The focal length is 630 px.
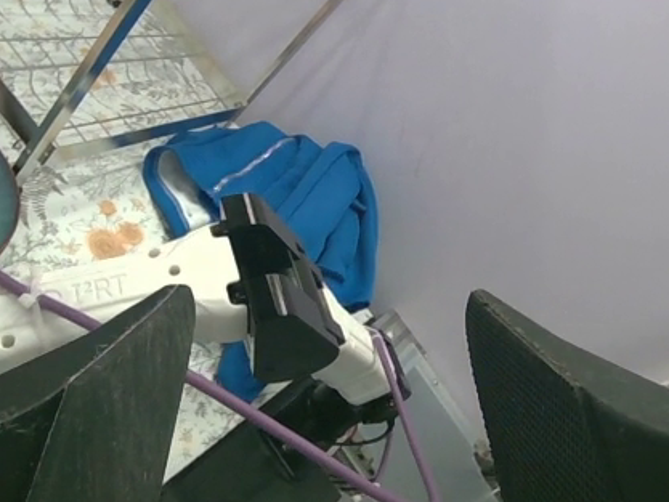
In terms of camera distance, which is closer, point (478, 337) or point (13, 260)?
point (478, 337)

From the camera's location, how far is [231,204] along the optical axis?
39.4 cm

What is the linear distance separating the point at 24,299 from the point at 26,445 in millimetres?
300

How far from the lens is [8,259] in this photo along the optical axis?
0.582 meters

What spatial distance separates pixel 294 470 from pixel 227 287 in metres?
0.384

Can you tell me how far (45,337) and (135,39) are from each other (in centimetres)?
71.2

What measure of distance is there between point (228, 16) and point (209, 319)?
2.522 feet

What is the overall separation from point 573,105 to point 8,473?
843 mm

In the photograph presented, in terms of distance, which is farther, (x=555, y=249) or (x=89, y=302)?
(x=555, y=249)

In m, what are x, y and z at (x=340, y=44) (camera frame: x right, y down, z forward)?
(0.010, -0.312, 0.936)

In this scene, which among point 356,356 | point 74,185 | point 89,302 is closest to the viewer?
point 89,302

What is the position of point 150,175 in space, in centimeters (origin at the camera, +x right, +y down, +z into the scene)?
(-22.9, -9.4, 77.6)

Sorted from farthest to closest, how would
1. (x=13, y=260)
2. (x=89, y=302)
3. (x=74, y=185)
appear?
(x=74, y=185), (x=13, y=260), (x=89, y=302)

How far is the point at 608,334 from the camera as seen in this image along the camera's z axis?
2.825ft

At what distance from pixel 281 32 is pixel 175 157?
11.77 inches

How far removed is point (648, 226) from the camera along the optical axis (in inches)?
31.60

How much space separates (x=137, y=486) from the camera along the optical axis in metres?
0.111

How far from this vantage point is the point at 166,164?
793 millimetres

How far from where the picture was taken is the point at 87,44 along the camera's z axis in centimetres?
84.4

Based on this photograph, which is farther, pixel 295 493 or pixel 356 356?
pixel 295 493

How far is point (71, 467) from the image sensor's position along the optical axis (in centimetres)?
8.4

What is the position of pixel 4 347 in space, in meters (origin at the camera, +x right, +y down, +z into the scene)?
(-0.176, 0.051, 0.333)

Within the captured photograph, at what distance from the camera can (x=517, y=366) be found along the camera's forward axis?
10.8cm
